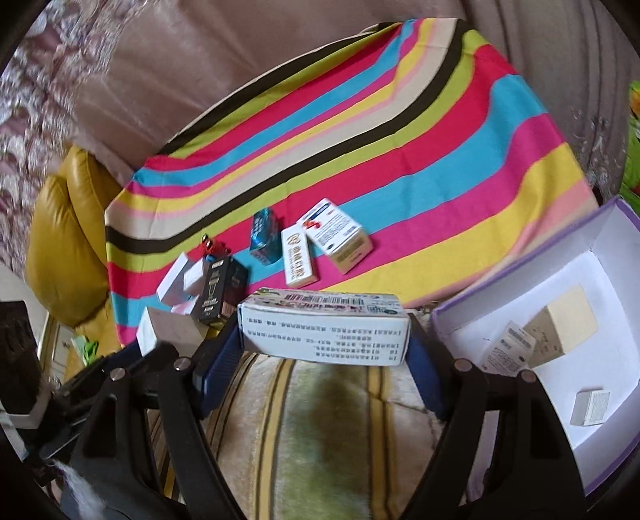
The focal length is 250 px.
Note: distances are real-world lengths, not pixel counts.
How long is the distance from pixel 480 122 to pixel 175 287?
0.48 m

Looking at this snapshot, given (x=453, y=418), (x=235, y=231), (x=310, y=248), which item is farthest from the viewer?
(x=235, y=231)

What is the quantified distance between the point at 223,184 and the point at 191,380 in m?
0.53

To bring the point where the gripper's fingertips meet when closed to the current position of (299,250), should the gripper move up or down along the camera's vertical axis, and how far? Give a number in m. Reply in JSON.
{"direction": "up", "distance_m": 0.036}

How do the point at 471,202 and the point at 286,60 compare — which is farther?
the point at 286,60

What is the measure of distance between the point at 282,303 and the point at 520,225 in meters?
0.21

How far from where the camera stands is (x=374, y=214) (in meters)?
0.27

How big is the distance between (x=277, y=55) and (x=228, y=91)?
6.37 inches

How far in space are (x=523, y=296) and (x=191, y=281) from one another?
0.42 meters

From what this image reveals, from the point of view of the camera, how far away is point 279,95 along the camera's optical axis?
54.8 centimetres

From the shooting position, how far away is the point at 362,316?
0.09 meters

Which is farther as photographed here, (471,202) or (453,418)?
(471,202)

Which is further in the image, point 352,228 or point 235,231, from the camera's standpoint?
point 235,231

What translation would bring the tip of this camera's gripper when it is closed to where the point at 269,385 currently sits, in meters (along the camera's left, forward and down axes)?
(0.040, 0.022, 0.059)

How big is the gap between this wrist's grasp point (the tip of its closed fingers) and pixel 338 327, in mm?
36

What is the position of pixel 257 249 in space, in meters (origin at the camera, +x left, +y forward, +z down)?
(0.078, 0.279, 0.001)

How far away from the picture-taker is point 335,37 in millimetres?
459

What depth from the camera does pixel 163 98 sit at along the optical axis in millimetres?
474

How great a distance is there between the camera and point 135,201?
1.658 feet

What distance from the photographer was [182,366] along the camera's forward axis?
0.07 m

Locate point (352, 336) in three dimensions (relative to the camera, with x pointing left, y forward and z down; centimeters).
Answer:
(-1.1, 9.4, 3.5)

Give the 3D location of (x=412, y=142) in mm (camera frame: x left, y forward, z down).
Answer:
(-126, 312, -152)

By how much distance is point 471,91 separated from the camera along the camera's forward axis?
0.785 ft

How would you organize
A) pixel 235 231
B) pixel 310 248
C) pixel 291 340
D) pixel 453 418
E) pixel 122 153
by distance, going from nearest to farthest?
1. pixel 453 418
2. pixel 291 340
3. pixel 310 248
4. pixel 235 231
5. pixel 122 153

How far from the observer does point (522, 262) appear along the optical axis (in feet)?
0.53

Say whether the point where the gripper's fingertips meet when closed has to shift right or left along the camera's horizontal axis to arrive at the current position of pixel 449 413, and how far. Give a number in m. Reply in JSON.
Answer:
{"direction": "right", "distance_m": 0.038}

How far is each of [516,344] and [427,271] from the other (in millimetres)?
114
